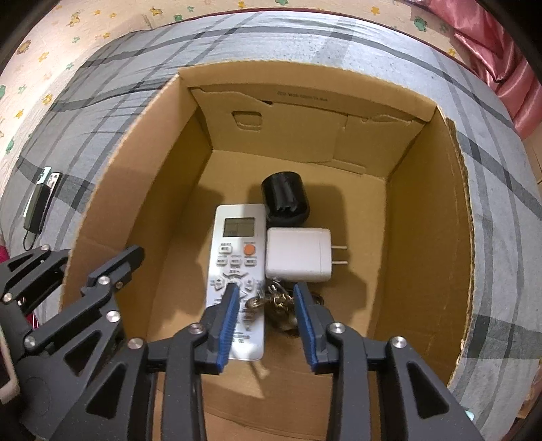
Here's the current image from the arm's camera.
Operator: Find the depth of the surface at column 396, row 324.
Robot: 12.4 cm
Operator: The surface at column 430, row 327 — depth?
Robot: 8.2 cm
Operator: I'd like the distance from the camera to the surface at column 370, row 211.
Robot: 18.9 cm
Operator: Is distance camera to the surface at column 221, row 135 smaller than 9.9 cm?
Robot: no
